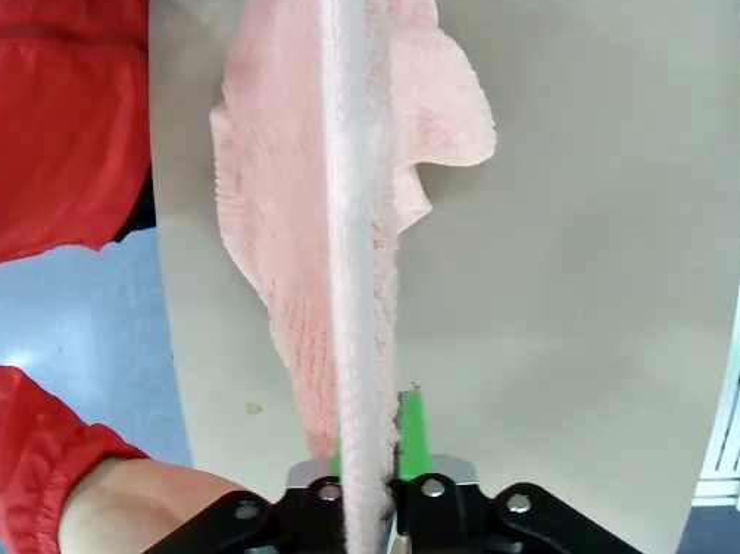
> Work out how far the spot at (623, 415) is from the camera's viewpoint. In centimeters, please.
About 47.1 centimeters.
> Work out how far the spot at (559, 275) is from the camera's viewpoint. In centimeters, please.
About 45.8 centimeters.
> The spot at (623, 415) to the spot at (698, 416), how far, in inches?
About 3.2 inches.
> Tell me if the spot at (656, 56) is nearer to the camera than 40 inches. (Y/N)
Y.
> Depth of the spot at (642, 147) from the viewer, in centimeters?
About 41.1 centimeters.
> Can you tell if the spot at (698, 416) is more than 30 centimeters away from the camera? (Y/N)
Y.
